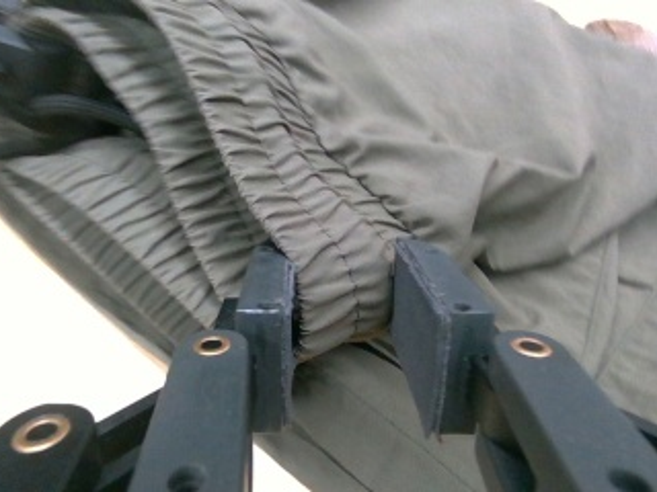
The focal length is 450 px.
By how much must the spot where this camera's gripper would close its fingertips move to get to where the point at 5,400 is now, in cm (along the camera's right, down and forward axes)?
(-11.7, 4.9, 3.8)

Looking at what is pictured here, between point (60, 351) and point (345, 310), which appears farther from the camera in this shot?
point (60, 351)

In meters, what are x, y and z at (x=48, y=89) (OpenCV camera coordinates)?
(-0.092, -0.052, 0.141)

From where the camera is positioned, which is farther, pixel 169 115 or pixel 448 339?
pixel 169 115

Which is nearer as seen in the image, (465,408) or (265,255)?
(465,408)

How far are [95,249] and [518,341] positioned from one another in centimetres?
13.8

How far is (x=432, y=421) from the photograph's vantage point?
0.083 m

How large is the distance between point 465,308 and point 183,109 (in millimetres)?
102

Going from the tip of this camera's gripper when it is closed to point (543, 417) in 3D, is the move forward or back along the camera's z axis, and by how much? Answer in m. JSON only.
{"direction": "back", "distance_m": 0.053}

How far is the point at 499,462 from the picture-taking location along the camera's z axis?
68mm

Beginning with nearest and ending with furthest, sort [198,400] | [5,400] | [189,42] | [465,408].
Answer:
[198,400]
[465,408]
[189,42]
[5,400]

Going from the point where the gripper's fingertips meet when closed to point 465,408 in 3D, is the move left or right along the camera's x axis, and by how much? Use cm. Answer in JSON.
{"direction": "right", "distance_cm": 2.2}

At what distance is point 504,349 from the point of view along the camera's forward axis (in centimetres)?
7.2

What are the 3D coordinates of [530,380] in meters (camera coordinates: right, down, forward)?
(0.029, 0.020, 0.066)

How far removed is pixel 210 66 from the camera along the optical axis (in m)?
0.124

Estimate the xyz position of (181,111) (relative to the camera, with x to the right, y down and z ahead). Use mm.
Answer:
(-45, -41, 134)

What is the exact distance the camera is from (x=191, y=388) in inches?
2.41

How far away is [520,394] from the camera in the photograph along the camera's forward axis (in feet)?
0.211

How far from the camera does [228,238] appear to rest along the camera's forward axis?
0.130 metres

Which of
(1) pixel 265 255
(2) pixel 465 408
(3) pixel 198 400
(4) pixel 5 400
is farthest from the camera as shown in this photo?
(4) pixel 5 400

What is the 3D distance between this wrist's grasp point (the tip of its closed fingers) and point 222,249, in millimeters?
37

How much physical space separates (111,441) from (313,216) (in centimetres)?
6.9

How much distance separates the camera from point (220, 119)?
0.380 ft

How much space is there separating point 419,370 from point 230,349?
0.129 ft

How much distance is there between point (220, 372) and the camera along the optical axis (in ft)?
0.212
